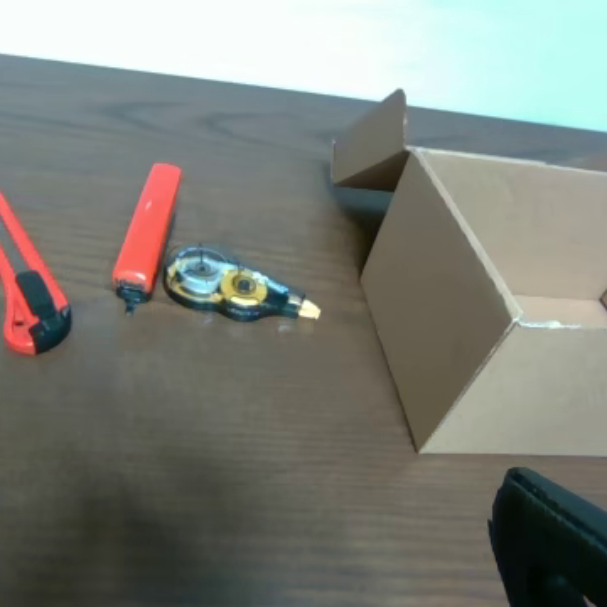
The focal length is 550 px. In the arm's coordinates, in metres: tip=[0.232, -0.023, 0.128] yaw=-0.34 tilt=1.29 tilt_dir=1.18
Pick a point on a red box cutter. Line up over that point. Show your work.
Red box cutter: pixel (36, 302)
Spot straight below the gripper: below the picture
Error right in the picture ≈ -0.087 m
Error up in the picture ≈ 0.169 m
Picture right, in the arm's axes = (cos(yaw), sin(yaw)) = (cos(-0.34), sin(-0.34)) = (0.943, -0.333)
Picture up, in the arm's axes = (-sin(yaw), cos(yaw)) = (0.333, 0.943)
Move = error right × picture right + error up × picture up = -0.087 × (0.943, -0.333) + 0.169 × (0.333, 0.943) = (-0.026, 0.188) m
Target = tip + move = (0.232, -0.023) + (-0.026, 0.188) = (0.206, 0.165) m
Distance to move = √((-0.026)² + 0.188²) = 0.190 m
Lined up to begin with (within 0.02 m)? 0.190 ≥ 0.02, so no
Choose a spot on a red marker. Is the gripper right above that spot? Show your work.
Red marker: pixel (149, 230)
Spot straight below the gripper: below the picture
Error right in the picture ≈ -0.035 m
Error up in the picture ≈ 0.216 m
Picture right, in the arm's axes = (cos(yaw), sin(yaw)) = (cos(-0.34), sin(-0.34)) = (0.943, -0.333)
Picture up, in the arm's axes = (-sin(yaw), cos(yaw)) = (0.333, 0.943)
Move = error right × picture right + error up × picture up = -0.035 × (0.943, -0.333) + 0.216 × (0.333, 0.943) = (0.039, 0.215) m
Target = tip + move = (0.232, -0.023) + (0.039, 0.215) = (0.271, 0.192) m
Distance to move = √(0.039² + 0.215²) = 0.219 m
Lined up (within 0.02 m)? 0.219 ≥ 0.02, so no
